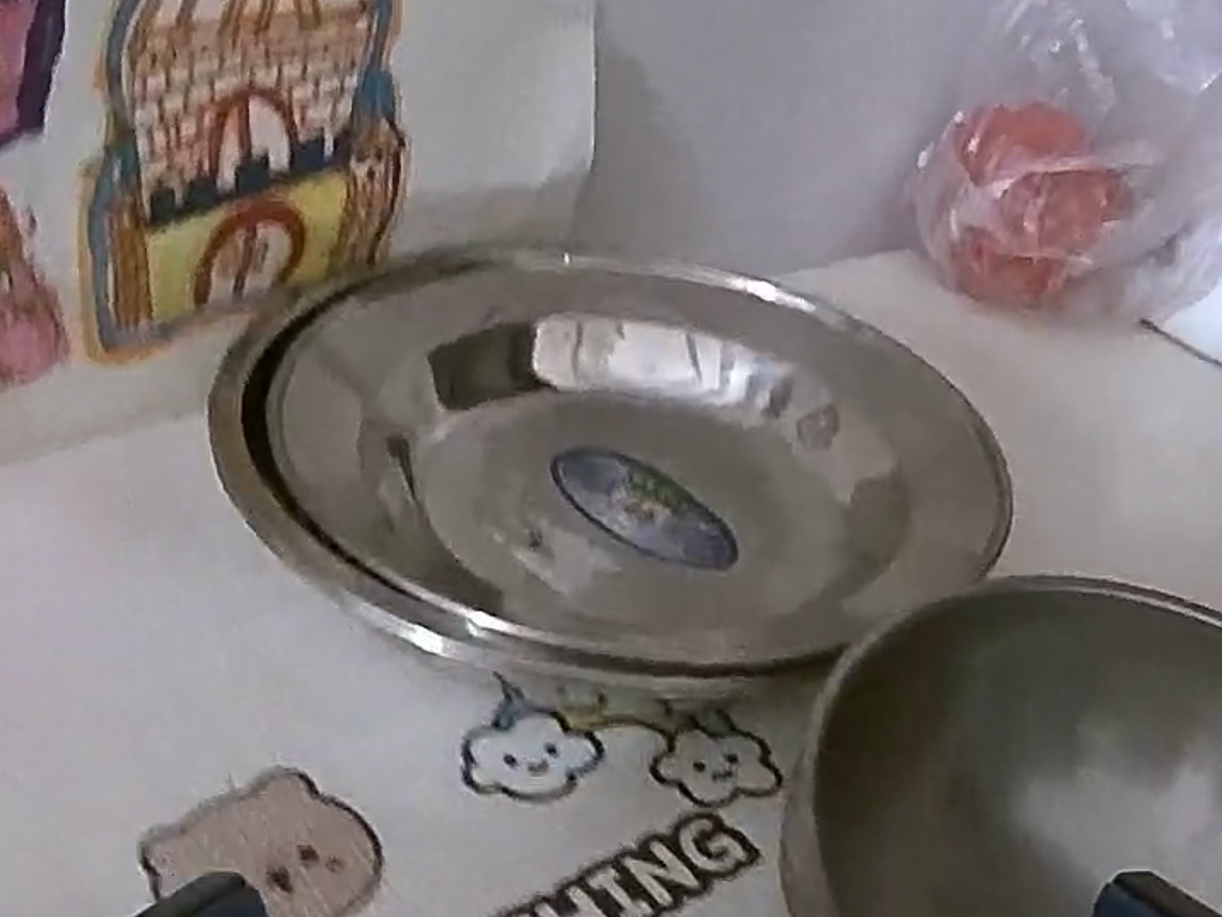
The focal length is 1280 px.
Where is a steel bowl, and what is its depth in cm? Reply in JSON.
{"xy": [661, 475], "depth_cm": 29.3}
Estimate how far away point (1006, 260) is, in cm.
40.7
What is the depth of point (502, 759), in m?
0.228
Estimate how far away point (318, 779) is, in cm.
21.5
